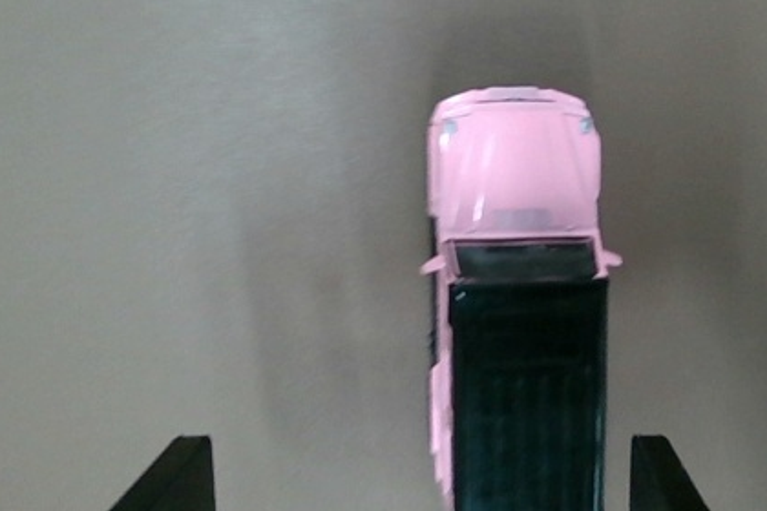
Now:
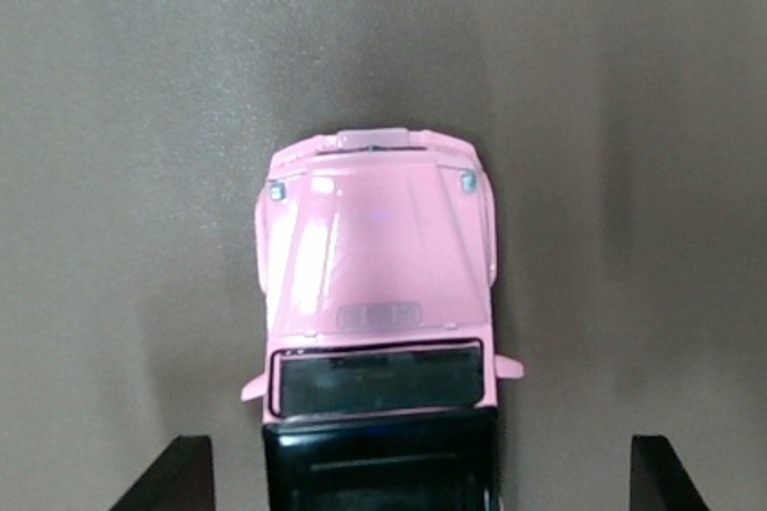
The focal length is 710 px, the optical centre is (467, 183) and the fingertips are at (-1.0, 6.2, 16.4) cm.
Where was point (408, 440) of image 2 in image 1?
[548, 298]
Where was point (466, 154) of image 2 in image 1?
[580, 106]
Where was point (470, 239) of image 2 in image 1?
[584, 167]
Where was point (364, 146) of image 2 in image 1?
[509, 98]
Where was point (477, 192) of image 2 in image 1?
[590, 133]
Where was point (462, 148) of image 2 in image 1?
[577, 102]
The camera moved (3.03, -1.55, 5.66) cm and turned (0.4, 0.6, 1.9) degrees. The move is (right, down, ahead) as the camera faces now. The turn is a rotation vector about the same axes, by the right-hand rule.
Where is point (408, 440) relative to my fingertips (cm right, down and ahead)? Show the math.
Same point in image 1: (548, 298)
Lens distortion: small
Without the rotation = (548, 298) rotated by (-0.4, -0.6, -1.9) degrees = (544, 300)
Disparity in y = 300 - 440 = -140 px
Pixels from centre = 300 - 183 = 117 px
Depth = (focal length * move down - pixels from centre * move ahead) / disparity = (710 * (-1.55) - 117 * 5.66) / (-140) = (-1100.5 - 662.22) / (-140) = -1762.72 / (-140) = 12.6 cm
Right of the camera = (x - centre x) * depth / focal length = (408 - 467) * 12.6 / 710 = -1.0 cm
Down from the camera = (y - centre y) * depth / focal length = (440 - 183) * 12.6 / 710 = 4.6 cm
Offset = (right, down, depth) - fingertips = (-1.0, 4.6, 12.6) - (-1.0, 6.2, 16.4) = (0.0, -1.6, -3.8) cm
If I closed now, would that point be between the fingertips? no
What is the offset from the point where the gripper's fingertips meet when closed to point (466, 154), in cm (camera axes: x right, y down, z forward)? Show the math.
Same point in image 1: (580, 106)
Lens distortion: small
Without the rotation = (580, 106) rotated by (-0.4, -0.6, -1.9) degrees = (570, 108)
Disparity in x = 570 - 466 = 104 px
Pixels from centre = 570 - 467 = 103 px
Depth = (focal length * move right - pixels from centre * move ahead) / disparity = (710 * 3.03 - 103 * 5.66) / 104 = (2151.3 - 582.98) / 104 = 1568.32 / 104 = 15.1 cm
Right of the camera = (x - centre x) * depth / focal length = (466 - 467) * 15.1 / 710 = 0.0 cm
Down from the camera = (y - centre y) * depth / focal length = (154 - 183) * 15.1 / 710 = -0.6 cm
Offset = (right, down, depth) - fingertips = (0.0, -0.6, 15.1) - (-1.0, 6.2, 16.4) = (1.0, -6.8, -1.3) cm
If I closed now, would that point be between the fingertips? no
